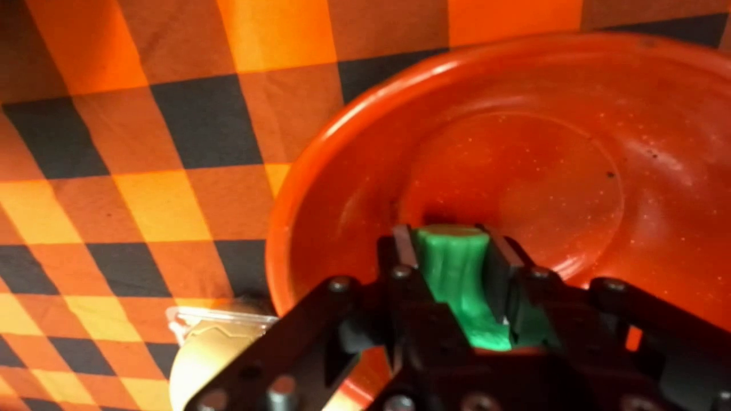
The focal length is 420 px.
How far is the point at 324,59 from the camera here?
15.3 cm

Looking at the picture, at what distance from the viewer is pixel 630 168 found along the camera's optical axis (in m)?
0.15

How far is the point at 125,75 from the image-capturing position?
0.562 ft

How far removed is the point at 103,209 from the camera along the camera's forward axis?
21.4 cm

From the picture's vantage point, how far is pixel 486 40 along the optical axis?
0.14 metres

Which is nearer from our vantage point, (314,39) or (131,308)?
(314,39)

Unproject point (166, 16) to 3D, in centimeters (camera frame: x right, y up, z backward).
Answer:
(-7.4, 7.1, -15.6)

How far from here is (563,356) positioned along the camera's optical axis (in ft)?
0.29

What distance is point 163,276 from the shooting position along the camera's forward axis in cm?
23.3

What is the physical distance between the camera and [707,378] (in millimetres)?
97

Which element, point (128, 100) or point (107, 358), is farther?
point (107, 358)

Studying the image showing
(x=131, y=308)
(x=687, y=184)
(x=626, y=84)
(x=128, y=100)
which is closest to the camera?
(x=626, y=84)

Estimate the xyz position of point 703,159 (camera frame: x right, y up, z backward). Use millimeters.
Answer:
(101, 14, -126)

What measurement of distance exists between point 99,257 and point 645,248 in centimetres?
26.6

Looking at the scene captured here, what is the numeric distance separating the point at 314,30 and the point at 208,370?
0.15 m

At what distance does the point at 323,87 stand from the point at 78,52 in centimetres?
10.2

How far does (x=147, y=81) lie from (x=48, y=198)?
0.330 feet

